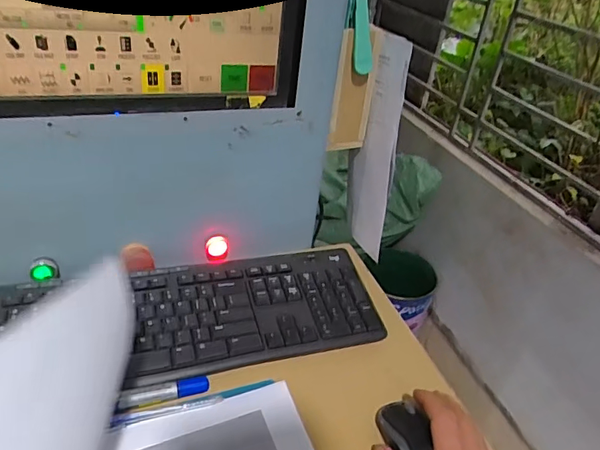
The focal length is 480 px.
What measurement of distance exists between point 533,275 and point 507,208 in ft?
0.712

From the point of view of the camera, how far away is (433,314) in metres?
1.920

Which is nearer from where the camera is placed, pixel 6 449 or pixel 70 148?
pixel 6 449

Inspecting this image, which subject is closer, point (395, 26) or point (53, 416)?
point (53, 416)

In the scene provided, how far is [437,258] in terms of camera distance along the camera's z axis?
1.852m

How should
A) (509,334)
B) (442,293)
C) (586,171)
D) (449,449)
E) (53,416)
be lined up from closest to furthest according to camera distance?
(53,416)
(449,449)
(509,334)
(442,293)
(586,171)

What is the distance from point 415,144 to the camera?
1829 millimetres

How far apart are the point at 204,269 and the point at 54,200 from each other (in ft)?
0.588

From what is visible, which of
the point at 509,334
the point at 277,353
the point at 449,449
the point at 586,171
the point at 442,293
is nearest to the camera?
the point at 449,449

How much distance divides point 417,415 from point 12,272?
0.450 m

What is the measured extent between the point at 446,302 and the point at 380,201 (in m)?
1.331

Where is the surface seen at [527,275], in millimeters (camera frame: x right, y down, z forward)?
(691, 154, 1462)

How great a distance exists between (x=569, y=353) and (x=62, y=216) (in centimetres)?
135.2

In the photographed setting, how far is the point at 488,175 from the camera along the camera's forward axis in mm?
1560

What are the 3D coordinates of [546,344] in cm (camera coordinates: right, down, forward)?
(72.8, 35.2, 142.4)

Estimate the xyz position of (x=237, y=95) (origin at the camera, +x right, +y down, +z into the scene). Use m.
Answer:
(-0.068, -0.141, 0.526)

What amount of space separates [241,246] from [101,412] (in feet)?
1.071

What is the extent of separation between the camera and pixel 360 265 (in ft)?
2.111

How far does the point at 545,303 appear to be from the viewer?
1.415 m

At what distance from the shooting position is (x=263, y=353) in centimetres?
51.1

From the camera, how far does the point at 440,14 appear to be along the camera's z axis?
1868mm

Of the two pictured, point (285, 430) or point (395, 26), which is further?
point (395, 26)

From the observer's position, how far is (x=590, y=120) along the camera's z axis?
230.8 centimetres
